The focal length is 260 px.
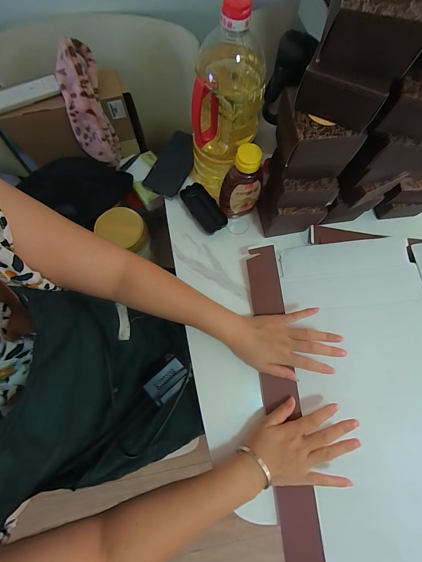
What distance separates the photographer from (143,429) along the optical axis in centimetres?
43.2

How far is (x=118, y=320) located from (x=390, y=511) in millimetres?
560

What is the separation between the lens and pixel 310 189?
398 mm

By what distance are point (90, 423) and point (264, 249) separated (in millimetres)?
401

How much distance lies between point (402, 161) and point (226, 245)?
298 millimetres

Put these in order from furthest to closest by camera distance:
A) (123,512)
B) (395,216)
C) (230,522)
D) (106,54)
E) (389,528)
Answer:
(230,522) → (106,54) → (395,216) → (389,528) → (123,512)

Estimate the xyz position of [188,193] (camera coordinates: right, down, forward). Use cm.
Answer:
(-4.6, -18.0, 52.3)

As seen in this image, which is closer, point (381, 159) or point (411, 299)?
point (381, 159)

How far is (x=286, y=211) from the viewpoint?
1.443 feet

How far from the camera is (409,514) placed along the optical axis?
421 millimetres

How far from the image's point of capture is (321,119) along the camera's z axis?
0.308 meters

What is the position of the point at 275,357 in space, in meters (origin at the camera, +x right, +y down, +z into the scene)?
(0.106, 0.126, 0.419)

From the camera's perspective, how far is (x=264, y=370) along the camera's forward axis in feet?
1.390

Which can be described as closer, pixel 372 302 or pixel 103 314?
pixel 103 314

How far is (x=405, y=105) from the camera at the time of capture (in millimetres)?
279

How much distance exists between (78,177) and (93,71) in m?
0.218

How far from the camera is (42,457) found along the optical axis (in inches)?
10.48

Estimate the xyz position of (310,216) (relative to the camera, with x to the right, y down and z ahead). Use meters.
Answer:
(0.173, -0.113, 0.446)

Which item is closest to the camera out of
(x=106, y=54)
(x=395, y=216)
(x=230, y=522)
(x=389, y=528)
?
(x=389, y=528)

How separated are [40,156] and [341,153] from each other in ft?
2.186

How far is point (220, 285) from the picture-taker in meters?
0.494

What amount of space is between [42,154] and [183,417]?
0.675m

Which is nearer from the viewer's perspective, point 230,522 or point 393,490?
point 393,490
